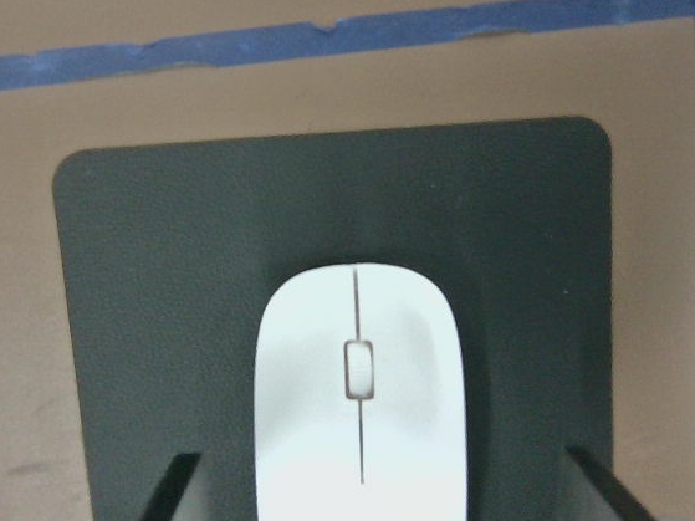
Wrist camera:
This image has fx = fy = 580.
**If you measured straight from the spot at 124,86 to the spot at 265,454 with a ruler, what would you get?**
roughly 11.4 cm

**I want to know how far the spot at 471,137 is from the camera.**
roughly 17.2 cm

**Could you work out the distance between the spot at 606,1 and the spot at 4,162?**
roughly 18.4 cm

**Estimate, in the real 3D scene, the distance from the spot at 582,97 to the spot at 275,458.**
roughly 13.8 cm

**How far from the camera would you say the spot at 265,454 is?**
roughly 16.4 cm

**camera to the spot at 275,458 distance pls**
roughly 16.4 cm

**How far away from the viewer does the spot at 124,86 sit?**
roughly 16.8 cm

